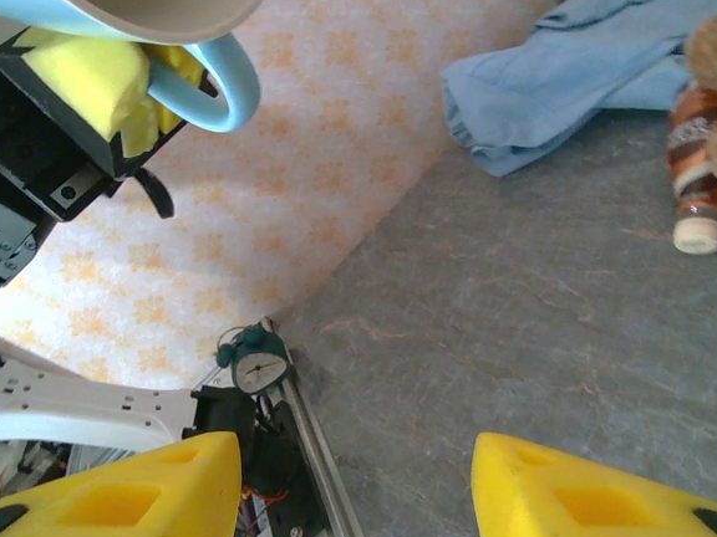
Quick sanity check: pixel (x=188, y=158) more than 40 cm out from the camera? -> yes
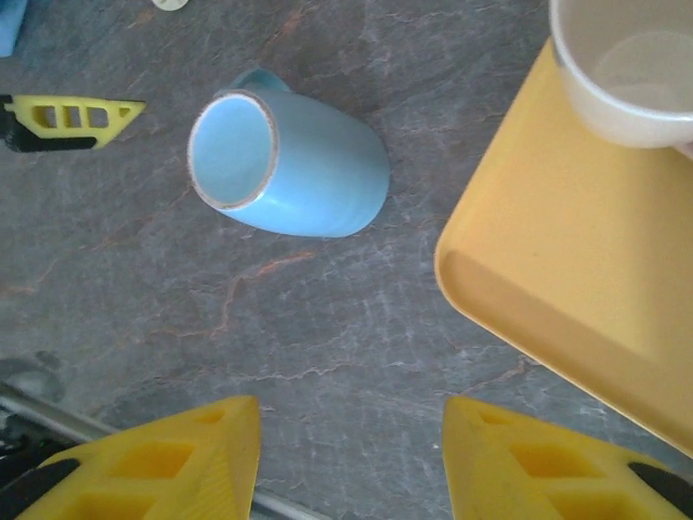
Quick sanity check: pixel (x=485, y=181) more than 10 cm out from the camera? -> yes
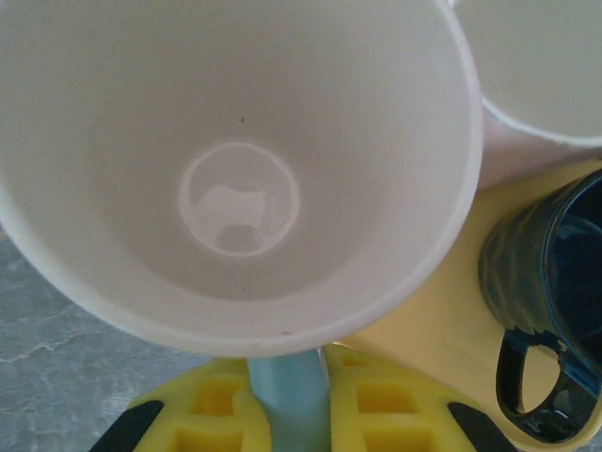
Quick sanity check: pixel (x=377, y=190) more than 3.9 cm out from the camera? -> yes
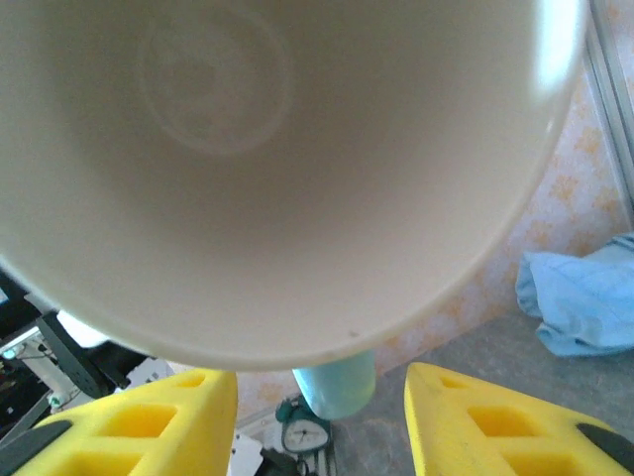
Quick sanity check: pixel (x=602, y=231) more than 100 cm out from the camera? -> no
